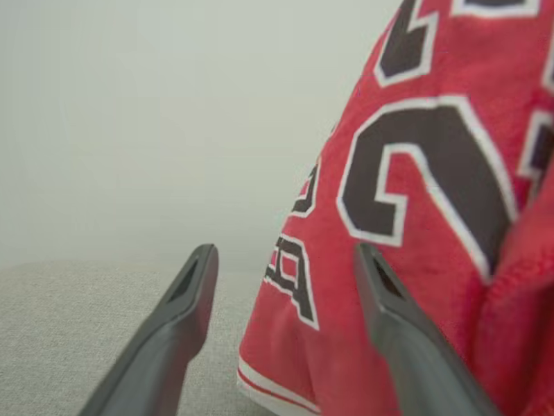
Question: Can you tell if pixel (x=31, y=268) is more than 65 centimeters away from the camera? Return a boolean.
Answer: false

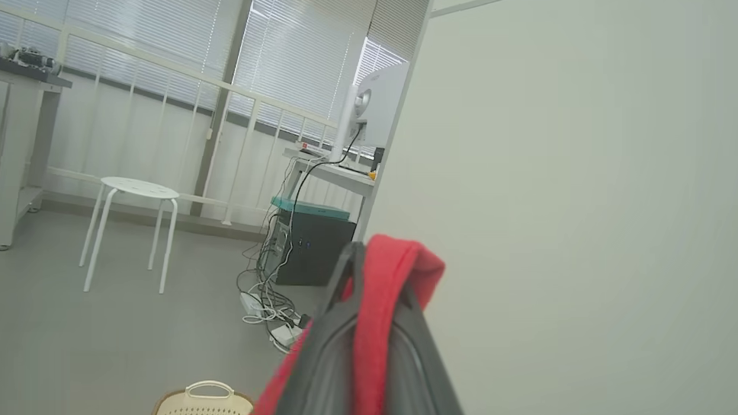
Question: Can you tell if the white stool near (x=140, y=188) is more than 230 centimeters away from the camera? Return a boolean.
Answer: false

